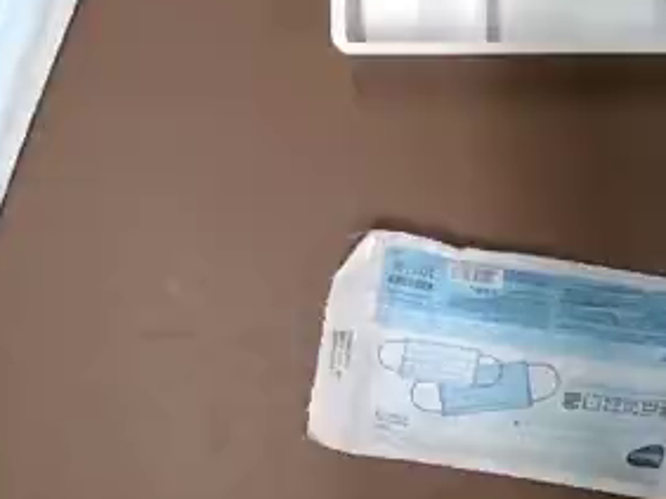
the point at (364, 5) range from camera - 21.7 in.
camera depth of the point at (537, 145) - 22.0 in.
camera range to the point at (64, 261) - 23.1 in.
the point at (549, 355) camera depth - 22.2 in.
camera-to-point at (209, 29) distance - 22.0 in.
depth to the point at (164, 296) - 23.1 in.
